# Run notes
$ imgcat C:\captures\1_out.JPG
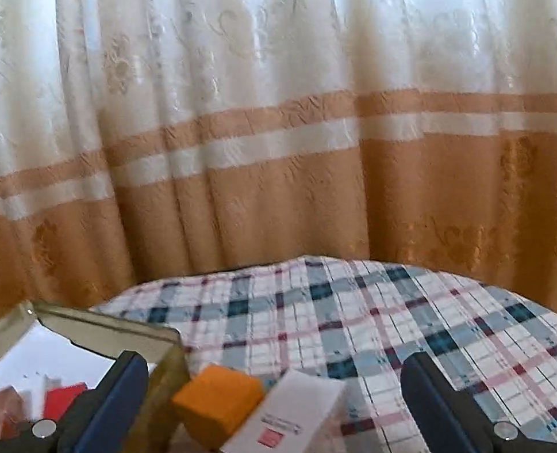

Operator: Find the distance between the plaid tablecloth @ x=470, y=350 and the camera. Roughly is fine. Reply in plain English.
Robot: 22 cm, roughly.
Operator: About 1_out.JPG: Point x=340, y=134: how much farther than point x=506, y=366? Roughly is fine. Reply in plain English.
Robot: Roughly 18 cm farther from the camera.
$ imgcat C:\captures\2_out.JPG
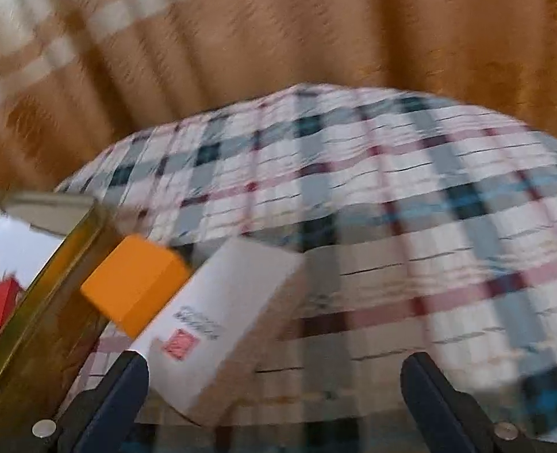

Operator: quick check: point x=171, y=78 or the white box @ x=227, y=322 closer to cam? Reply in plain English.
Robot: I'd say the white box @ x=227, y=322.
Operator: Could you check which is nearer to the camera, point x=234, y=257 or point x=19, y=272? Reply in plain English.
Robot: Point x=234, y=257 is closest.
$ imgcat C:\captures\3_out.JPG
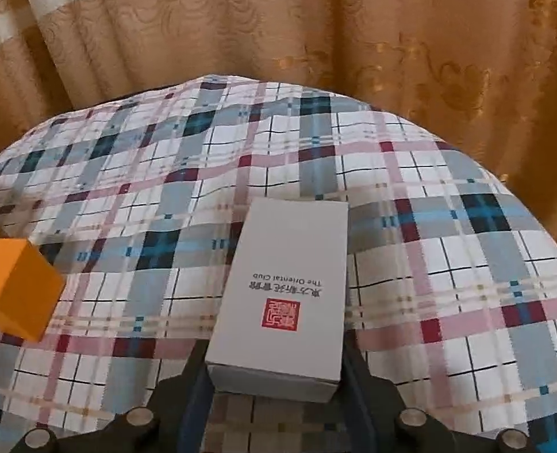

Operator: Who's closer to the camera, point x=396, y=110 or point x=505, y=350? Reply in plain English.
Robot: It's point x=505, y=350.
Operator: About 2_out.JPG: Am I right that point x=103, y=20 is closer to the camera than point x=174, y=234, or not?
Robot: No.
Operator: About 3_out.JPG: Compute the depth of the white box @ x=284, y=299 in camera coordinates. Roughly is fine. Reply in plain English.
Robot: Roughly 11 cm.
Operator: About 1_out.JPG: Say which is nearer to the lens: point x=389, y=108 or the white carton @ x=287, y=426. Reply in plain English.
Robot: The white carton @ x=287, y=426 is closer to the camera.
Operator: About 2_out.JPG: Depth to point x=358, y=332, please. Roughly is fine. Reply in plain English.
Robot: Maybe 14 cm.
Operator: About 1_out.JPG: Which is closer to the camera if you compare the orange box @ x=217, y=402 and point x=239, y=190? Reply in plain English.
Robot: Closer: the orange box @ x=217, y=402
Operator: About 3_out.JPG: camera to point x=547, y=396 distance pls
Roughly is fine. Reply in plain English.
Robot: Close to 9 cm.
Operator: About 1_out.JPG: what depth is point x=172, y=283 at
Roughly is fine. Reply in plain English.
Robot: Close to 38 cm.
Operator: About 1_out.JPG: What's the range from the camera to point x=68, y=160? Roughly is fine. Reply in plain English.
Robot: Maybe 47 cm.
